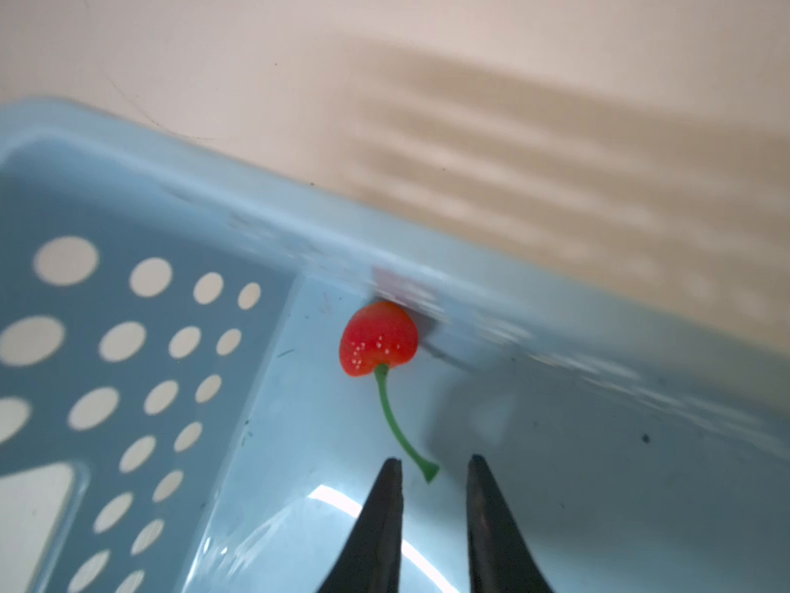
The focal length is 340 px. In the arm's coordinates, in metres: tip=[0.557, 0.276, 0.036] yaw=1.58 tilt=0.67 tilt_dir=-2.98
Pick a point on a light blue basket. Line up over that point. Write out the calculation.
Light blue basket: pixel (668, 489)
Where the gripper would land: (430, 460)
Offset right in the picture ~ 0.074 m
Offset up in the picture ~ -0.005 m
Picture right, in the arm's axes = (cos(yaw), sin(yaw)) = (cos(1.58), sin(1.58)) = (-0.009, 1.000)
Picture up, in the arm's axes = (-sin(yaw), cos(yaw)) = (-1.000, -0.009)
Move = offset right * picture right + offset up * picture up = 0.074 * (-0.009, 1.000) + (-0.005) * (-1.000, -0.009) = (0.004, 0.074) m
New position = tip + move = (0.557, 0.276) + (0.004, 0.074) = (0.561, 0.350) m
Length of the move = sqrt(0.004**2 + 0.074**2) = 0.074 m
Lined up before moving (within 0.02 m)? 0.074 >= 0.02, so no
